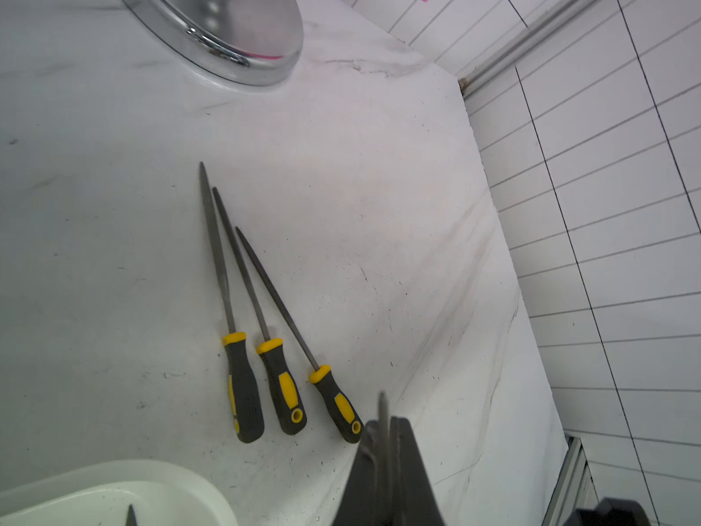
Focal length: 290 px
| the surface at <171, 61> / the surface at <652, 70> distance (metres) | 0.633 |
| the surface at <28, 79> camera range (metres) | 0.178 |
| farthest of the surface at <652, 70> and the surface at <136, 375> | surface at <652, 70> |
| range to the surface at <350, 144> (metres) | 0.339 |
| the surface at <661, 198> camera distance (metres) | 0.411 |
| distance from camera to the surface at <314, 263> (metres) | 0.267 |
